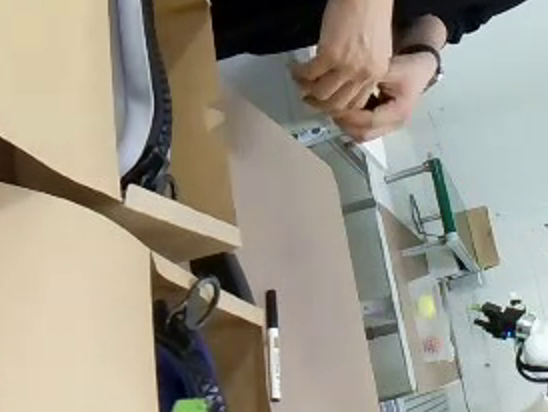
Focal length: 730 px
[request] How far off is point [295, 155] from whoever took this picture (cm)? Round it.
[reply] Depth: 110 centimetres.
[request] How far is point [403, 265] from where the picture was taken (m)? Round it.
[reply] Somewhere near 2.10 metres.
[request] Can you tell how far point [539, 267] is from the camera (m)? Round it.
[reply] That's 3.13 metres.
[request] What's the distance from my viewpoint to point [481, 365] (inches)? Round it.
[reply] That's 125 inches.
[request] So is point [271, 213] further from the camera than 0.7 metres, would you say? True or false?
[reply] true
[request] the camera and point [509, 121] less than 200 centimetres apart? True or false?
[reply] false
